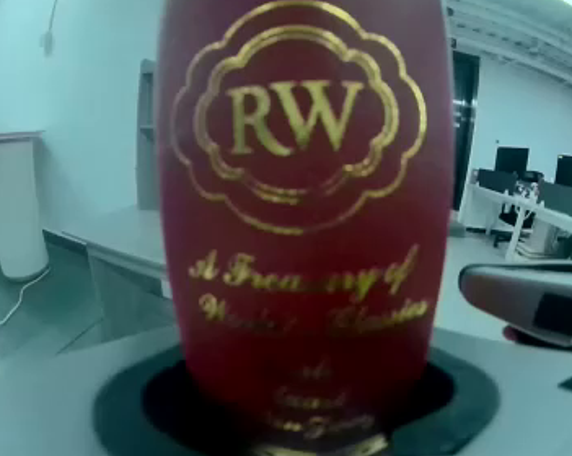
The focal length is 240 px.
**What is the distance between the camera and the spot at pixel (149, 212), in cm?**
~91.0 cm

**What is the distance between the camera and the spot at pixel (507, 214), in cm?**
~256.5 cm

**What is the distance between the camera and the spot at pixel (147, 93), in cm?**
~81.0 cm

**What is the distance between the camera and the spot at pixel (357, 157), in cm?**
~4.7 cm

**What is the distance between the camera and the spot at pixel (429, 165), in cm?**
~5.0 cm

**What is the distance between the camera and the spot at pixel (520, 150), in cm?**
~208.2 cm

